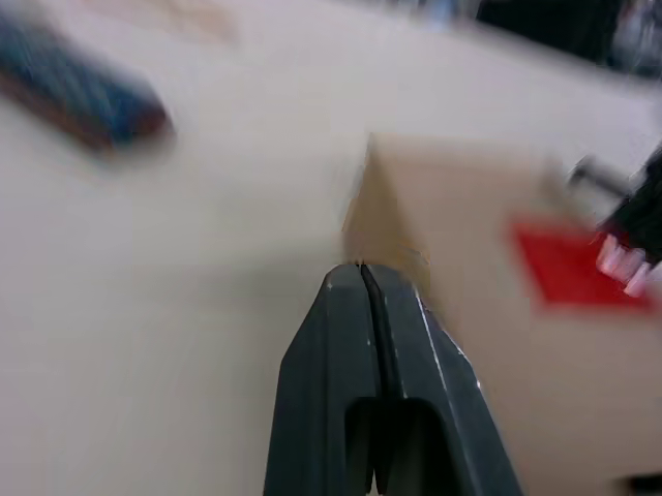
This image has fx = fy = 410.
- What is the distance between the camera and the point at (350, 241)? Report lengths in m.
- 0.201 meters
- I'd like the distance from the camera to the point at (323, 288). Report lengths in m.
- 0.075 meters
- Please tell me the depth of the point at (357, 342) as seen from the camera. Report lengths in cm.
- 6.2 centimeters
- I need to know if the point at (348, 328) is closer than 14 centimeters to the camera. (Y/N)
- Y
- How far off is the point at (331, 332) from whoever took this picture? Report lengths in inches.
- 2.5 inches
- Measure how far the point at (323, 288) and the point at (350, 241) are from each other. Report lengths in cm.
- 12.7 centimeters
